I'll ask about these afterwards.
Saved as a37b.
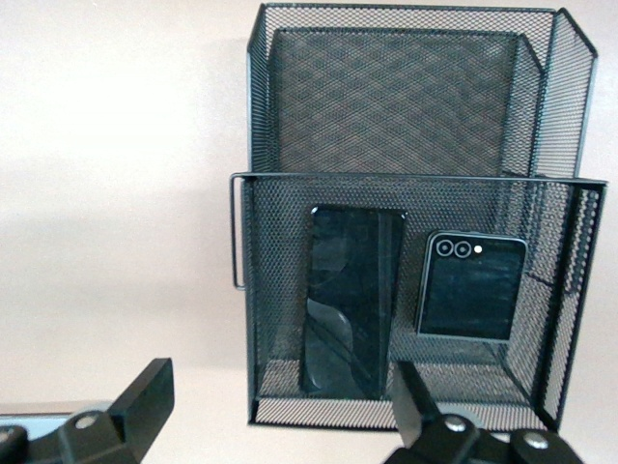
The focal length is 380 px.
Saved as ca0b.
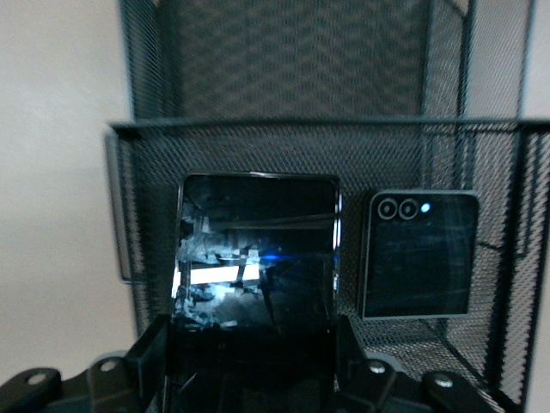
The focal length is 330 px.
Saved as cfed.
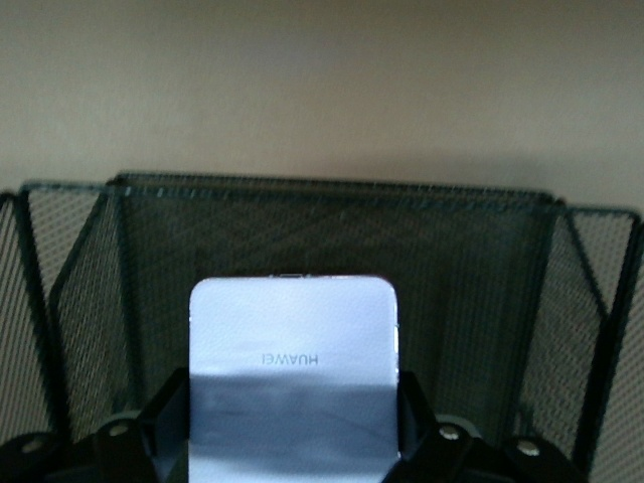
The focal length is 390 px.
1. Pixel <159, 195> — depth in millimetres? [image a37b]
412
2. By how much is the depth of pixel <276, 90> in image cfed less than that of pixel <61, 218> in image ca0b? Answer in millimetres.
111
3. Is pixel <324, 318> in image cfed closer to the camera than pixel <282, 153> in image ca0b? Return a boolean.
true
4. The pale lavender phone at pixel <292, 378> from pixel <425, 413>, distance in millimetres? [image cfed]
45
